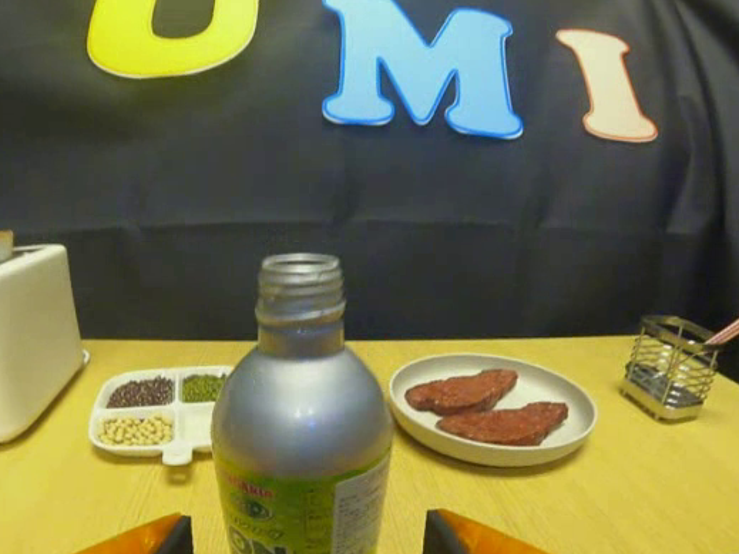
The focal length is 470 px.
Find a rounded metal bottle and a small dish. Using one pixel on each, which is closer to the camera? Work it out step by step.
Rounded metal bottle: pixel (302, 426), depth ~ 12.5 cm
Small dish: pixel (543, 383), depth ~ 42.0 cm
Depths: 12.5 < 42.0
Answer: rounded metal bottle
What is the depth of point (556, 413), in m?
0.354
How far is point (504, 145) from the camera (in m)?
0.631
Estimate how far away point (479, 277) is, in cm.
69.5
